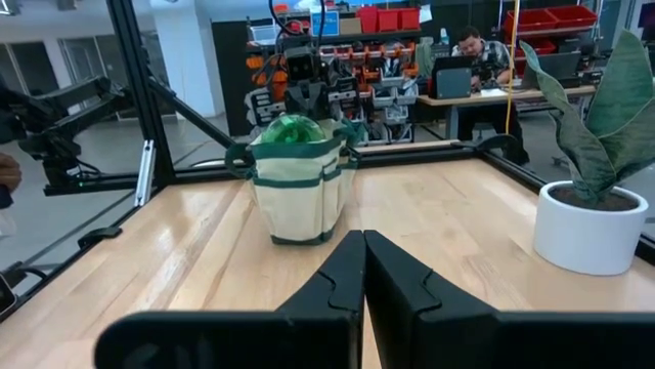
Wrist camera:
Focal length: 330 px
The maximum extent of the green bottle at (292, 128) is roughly seven centimetres.
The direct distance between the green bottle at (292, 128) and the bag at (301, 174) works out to six centimetres.
